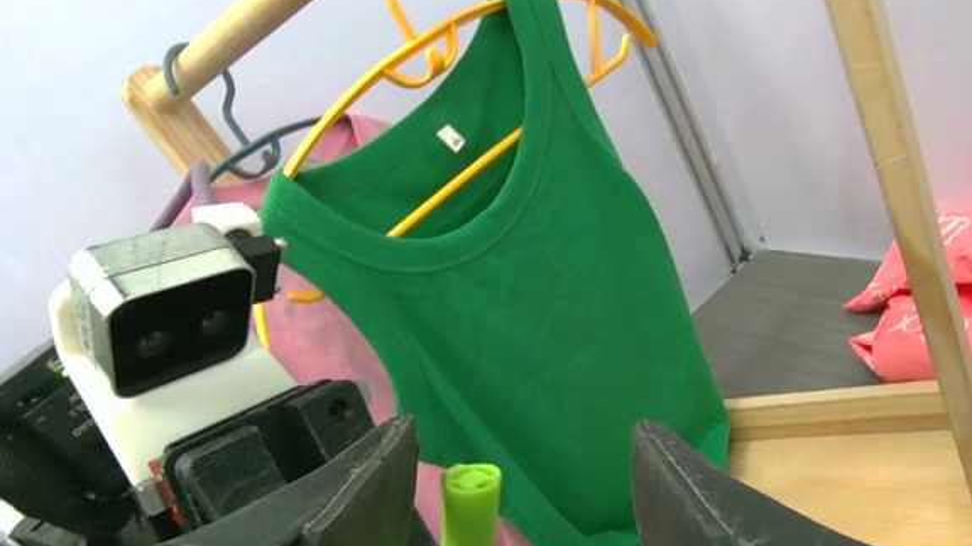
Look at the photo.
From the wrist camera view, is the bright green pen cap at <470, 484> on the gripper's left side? yep
